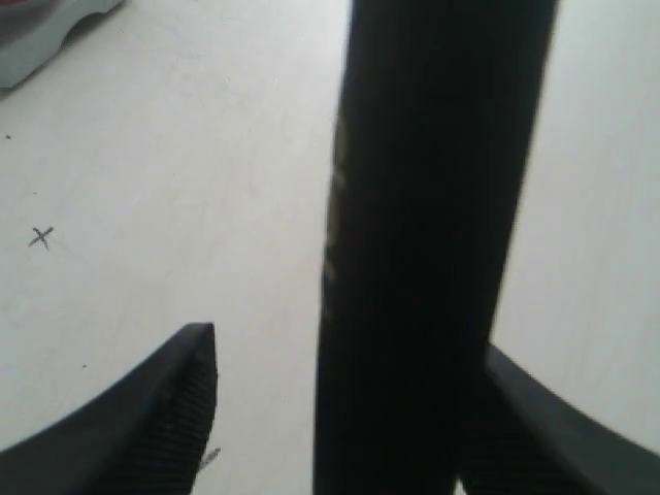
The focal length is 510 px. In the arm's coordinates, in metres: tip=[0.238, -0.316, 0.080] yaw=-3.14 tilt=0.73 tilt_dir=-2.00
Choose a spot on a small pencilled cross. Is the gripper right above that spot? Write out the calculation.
Small pencilled cross: at (39, 236)
Where the gripper would land: (249, 367)
Gap right in the picture ≈ -0.082 m
Gap up in the picture ≈ 0.047 m
Picture right, in the arm's axes = (cos(yaw), sin(yaw)) = (cos(-3.14), sin(-3.14)) = (-1.000, -0.002)
Picture up, in the arm's axes = (-sin(yaw), cos(yaw)) = (0.002, -1.000)
Move = gap right · picture right + gap up · picture up = -0.082 · (-1.000, -0.002) + 0.047 · (0.002, -1.000) = (0.082, -0.047) m
New position = tip + move = (0.238, -0.316) + (0.082, -0.047) = (0.320, -0.363) m
Length of the move = √(0.082² + (-0.047)²) = 0.095 m
Lined up (within 0.02 m)? 0.095 ≥ 0.02, so no
